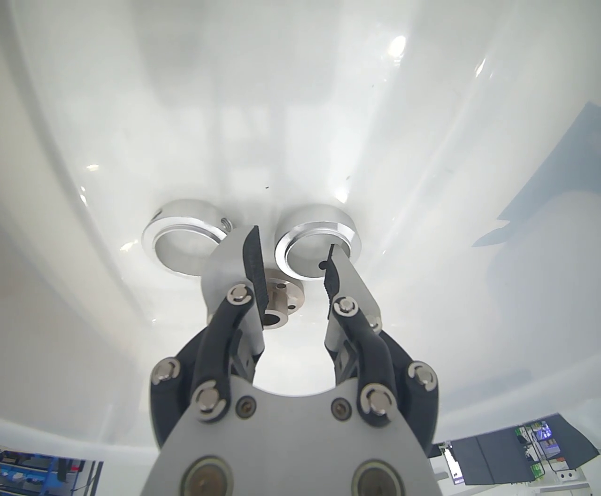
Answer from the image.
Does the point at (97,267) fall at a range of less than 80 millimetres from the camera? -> no
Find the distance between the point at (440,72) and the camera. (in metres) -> Around 0.082 metres.
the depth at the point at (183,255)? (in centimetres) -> 13.6 centimetres or so.
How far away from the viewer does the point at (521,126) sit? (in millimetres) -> About 97 millimetres from the camera.
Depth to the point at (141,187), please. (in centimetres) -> Its depth is about 10.7 centimetres.
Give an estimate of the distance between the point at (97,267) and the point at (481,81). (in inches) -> roughly 9.1 inches
